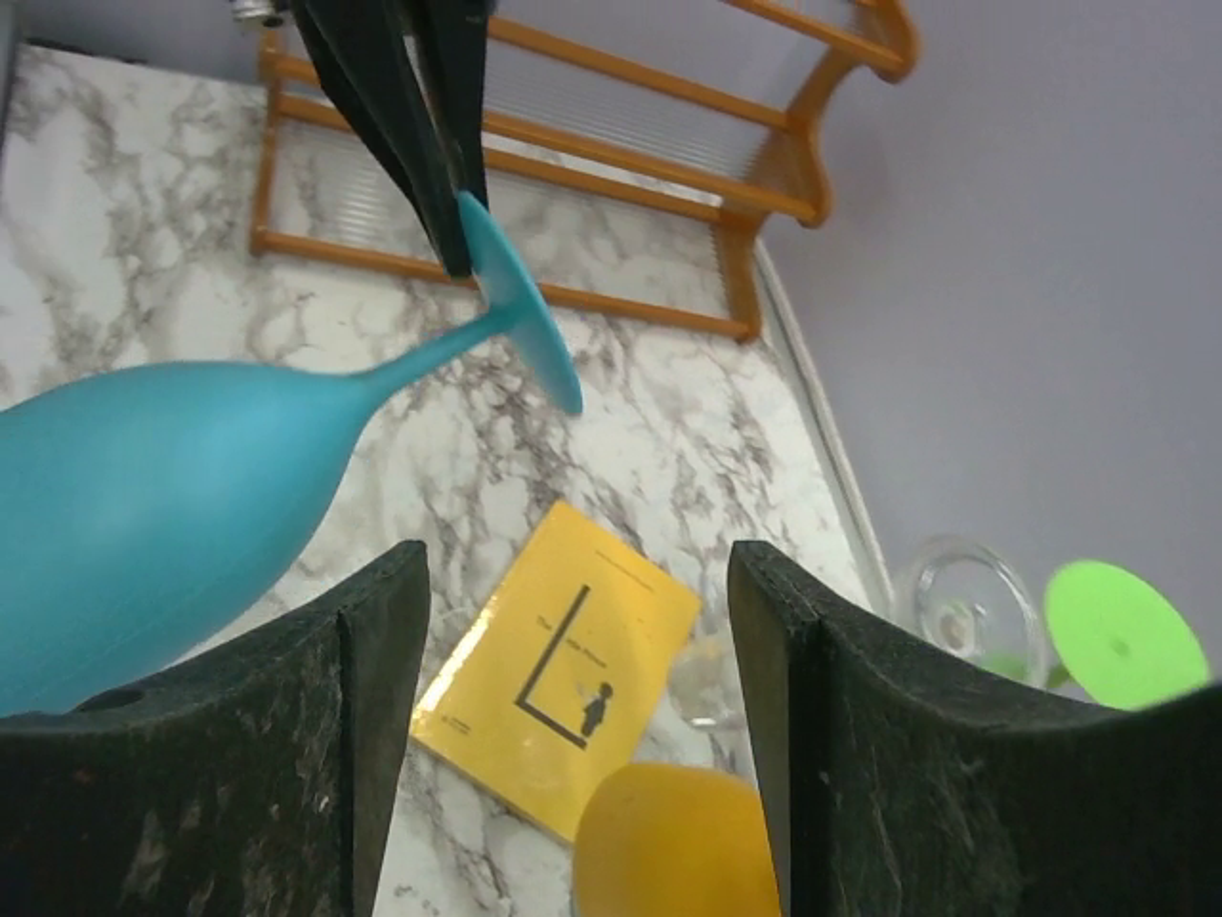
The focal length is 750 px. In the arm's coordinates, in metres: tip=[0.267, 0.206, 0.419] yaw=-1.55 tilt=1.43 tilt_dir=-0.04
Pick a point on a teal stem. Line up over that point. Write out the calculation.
Teal stem: at (396, 373)
Spot straight below the gripper: (337, 799)
Gap right in the image ≈ -0.035 m, ignoring height (the point only appears right of the landing spot because of the viewpoint)
Gap up in the image ≈ 0.075 m
Image right, in the arm's axes = (cos(yaw), sin(yaw)) = (cos(-1.55), sin(-1.55)) = (0.021, -1.000)
Image up, in the arm's axes = (-sin(yaw), cos(yaw)) = (1.000, 0.021)
Move = gap right × image right + gap up × image up = -0.035 × (0.021, -1.000) + 0.075 × (1.000, 0.021) = (0.074, 0.037) m
New position = tip + move = (0.267, 0.206) + (0.074, 0.037) = (0.341, 0.243) m
Length of the move = √(0.074² + 0.037²) = 0.083 m
Lined up to begin with (within 0.02 m)? 0.083 ≥ 0.02, so no
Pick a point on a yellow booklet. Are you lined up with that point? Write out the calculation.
Yellow booklet: at (541, 702)
Spot straight below the gripper: (337, 799)
Gap right in the image ≈ 0.125 m
Gap up in the image ≈ 0.067 m
Image right, in the arm's axes = (cos(yaw), sin(yaw)) = (cos(-1.55), sin(-1.55)) = (0.021, -1.000)
Image up, in the arm's axes = (-sin(yaw), cos(yaw)) = (1.000, 0.021)
Move = gap right × image right + gap up × image up = 0.125 × (0.021, -1.000) + 0.067 × (1.000, 0.021) = (0.070, -0.124) m
New position = tip + move = (0.267, 0.206) + (0.070, -0.124) = (0.337, 0.082) m
Length of the move = √(0.070² + (-0.124)²) = 0.142 m
Lined up (within 0.02 m)? 0.142 ≥ 0.02, so no
